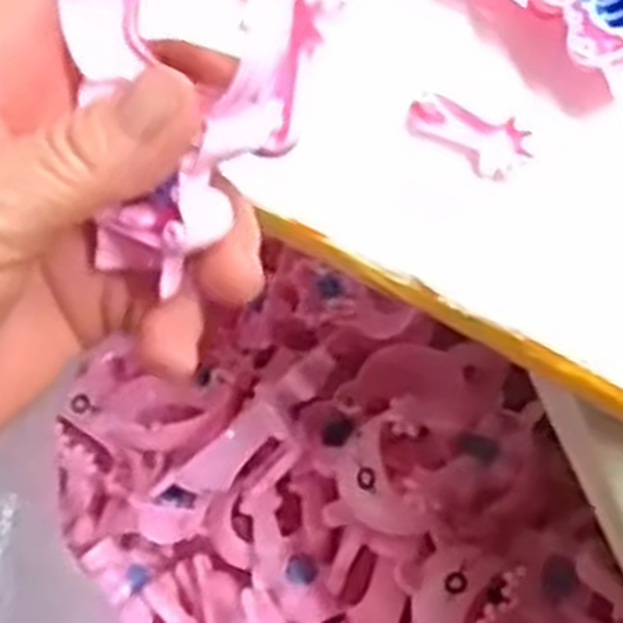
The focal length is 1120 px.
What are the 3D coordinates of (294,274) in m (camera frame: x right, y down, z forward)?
(-0.009, -0.020, 0.609)

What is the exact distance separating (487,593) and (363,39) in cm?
27.2

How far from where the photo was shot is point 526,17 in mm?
329

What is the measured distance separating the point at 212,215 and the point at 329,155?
84 millimetres

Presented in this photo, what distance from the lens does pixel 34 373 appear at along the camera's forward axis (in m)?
0.274

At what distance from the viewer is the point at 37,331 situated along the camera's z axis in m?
0.271

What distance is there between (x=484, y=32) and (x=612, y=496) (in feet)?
0.476

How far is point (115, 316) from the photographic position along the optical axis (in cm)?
27.3

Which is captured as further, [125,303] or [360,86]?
[360,86]

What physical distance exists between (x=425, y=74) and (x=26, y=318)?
137 mm

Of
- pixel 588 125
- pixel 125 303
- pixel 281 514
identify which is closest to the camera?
pixel 125 303

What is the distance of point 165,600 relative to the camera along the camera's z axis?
589 millimetres

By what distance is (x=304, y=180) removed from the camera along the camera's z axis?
32.2cm

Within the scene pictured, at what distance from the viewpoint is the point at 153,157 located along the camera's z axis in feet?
0.753

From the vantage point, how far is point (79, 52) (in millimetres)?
262

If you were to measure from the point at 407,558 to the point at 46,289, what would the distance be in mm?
307

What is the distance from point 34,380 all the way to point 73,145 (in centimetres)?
7.0

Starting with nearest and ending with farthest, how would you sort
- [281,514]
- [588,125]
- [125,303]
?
[125,303]
[588,125]
[281,514]

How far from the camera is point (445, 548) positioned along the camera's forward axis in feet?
1.744

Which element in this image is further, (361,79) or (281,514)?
(281,514)

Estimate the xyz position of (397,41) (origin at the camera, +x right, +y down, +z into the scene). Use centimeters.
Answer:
(2.6, -8.2, 33.4)

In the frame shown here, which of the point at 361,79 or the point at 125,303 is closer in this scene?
the point at 125,303

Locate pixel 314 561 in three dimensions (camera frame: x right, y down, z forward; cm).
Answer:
(0.3, 12.4, 57.8)
